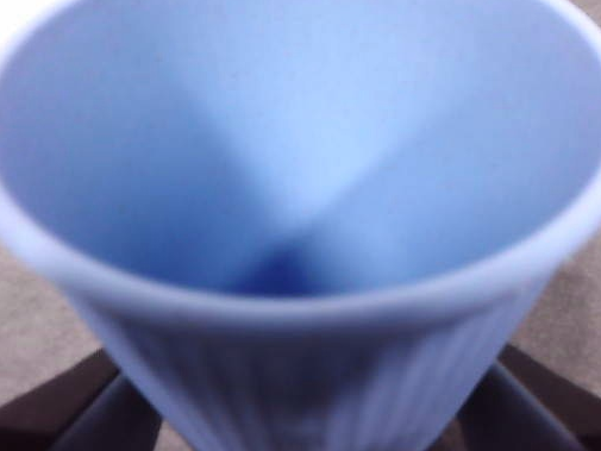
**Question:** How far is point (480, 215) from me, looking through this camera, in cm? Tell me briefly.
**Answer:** About 9.6 centimeters from the camera.

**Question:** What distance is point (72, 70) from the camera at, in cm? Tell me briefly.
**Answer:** It's 8.7 centimeters away.

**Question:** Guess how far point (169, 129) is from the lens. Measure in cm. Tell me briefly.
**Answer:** That's 10.8 centimeters.

